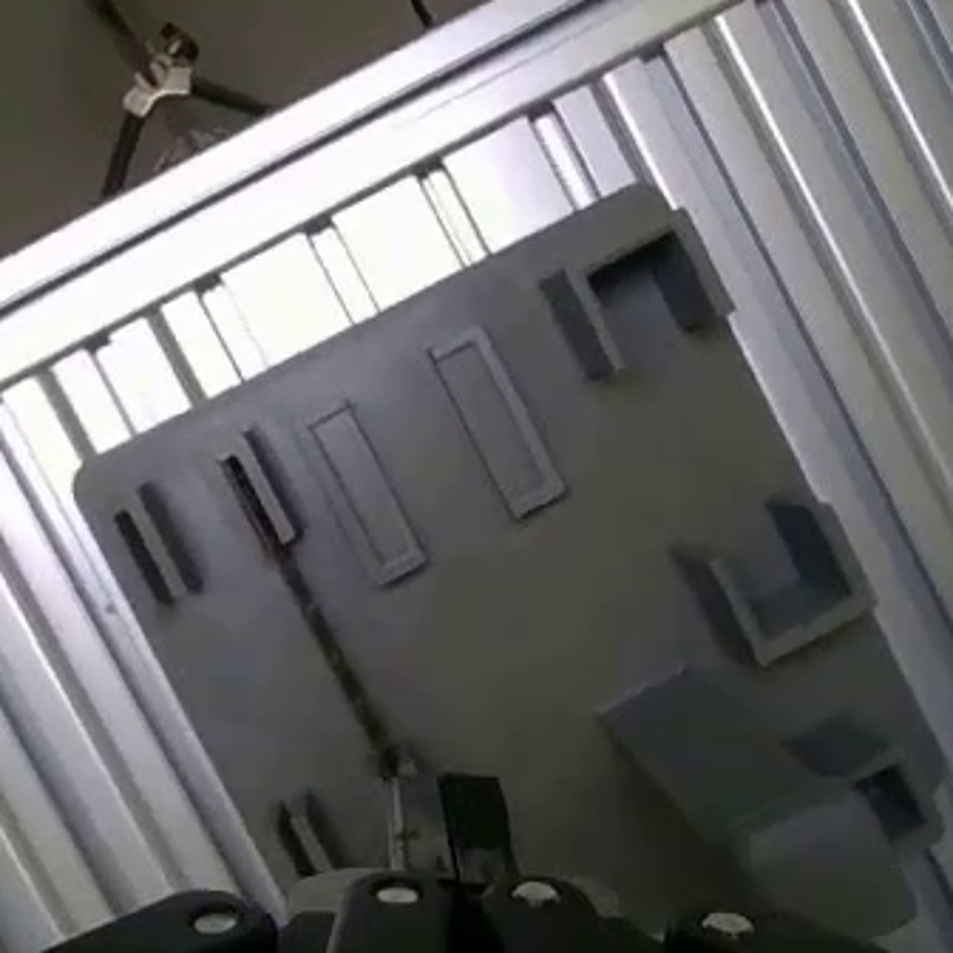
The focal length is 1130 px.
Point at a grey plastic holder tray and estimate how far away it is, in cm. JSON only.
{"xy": [531, 489], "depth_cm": 34.2}
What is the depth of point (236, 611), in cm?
35.0
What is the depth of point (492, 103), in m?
0.351
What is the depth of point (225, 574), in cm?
34.9
